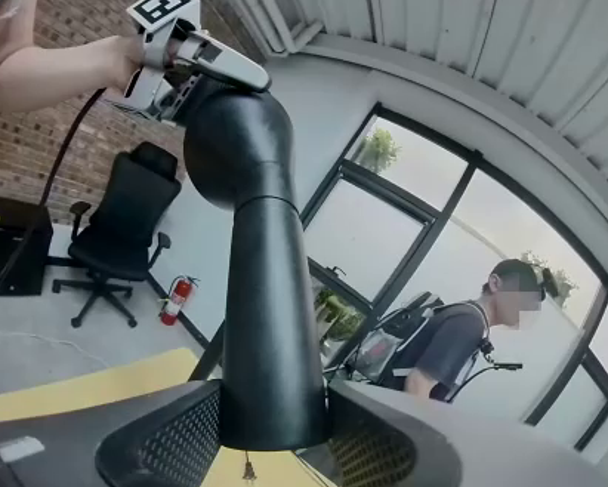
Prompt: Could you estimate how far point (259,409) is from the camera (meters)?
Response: 0.079m.

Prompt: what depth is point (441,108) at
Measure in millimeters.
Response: 1493mm.

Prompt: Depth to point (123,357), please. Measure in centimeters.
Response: 99.7cm.

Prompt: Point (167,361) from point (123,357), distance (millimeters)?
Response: 983mm.

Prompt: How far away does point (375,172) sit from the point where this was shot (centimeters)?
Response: 182.1cm.

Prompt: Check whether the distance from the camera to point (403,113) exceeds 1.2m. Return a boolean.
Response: True

